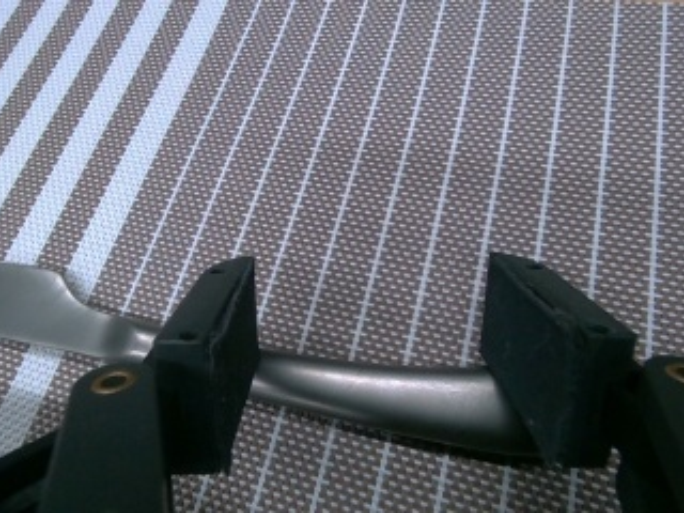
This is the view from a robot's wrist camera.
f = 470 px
Seen from the camera, of the spot at (413, 41) and the spot at (392, 201) the further one is the spot at (413, 41).
Depth-wise, of the spot at (304, 225) and the spot at (210, 28), the nearer is the spot at (304, 225).
The segment joining the spot at (413, 41) and the spot at (467, 223) has a length of 65mm.
The z-distance from the camera to the spot at (315, 212) is 129mm.
The distance between the lens and the spot at (467, 223) is 122mm.
The spot at (516, 56) lies at roughly 139mm from the camera.
